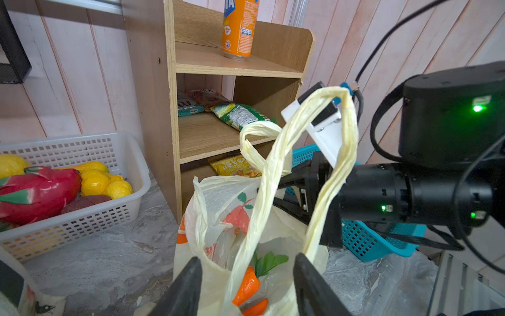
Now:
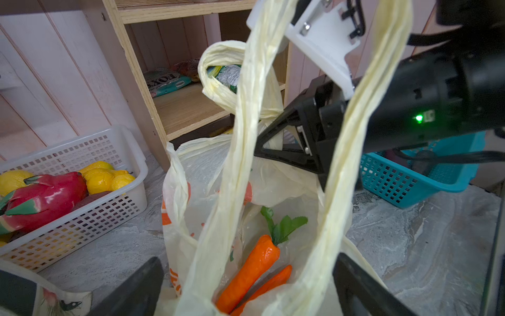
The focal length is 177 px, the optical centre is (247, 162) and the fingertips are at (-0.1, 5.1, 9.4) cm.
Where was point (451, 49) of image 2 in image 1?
[404, 170]
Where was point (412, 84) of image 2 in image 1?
[381, 184]
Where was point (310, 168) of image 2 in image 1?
[304, 220]
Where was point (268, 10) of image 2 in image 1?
[298, 117]
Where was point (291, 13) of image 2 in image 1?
[311, 119]
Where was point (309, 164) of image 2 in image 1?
[304, 218]
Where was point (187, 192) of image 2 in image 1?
[206, 222]
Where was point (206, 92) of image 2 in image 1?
[242, 152]
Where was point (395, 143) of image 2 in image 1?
[368, 218]
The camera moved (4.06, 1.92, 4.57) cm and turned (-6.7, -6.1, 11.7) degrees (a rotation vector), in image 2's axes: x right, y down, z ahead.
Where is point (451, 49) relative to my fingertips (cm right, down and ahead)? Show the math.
In image 1: (404, 170)
Lens distortion: small, but non-square pixels can throw off triangulation
Depth by eye ≈ 10.2 cm
Right of the camera ≈ 11.8 cm
Down from the camera ≈ -6.1 cm
Offset = (right, down, depth) - fingertips = (11.8, -6.1, 10.2) - (-0.1, 5.1, 9.4) = (11.9, -11.2, 0.8) cm
Between the fingers? no
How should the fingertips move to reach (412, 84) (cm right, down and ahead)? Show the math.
In image 1: (381, 184)
Lens distortion: small, but non-square pixels can throw off triangulation
Depth by eye ≈ 10.8 cm
Right of the camera ≈ 10.1 cm
Down from the camera ≈ -4.5 cm
Offset = (right, down, depth) - fingertips = (10.1, -4.5, 10.8) - (-0.1, 5.1, 9.4) = (10.2, -9.6, 1.4) cm
Between the fingers? no
